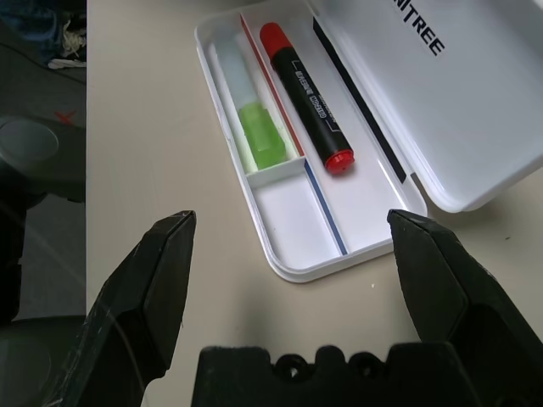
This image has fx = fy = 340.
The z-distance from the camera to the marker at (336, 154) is 7 inches.
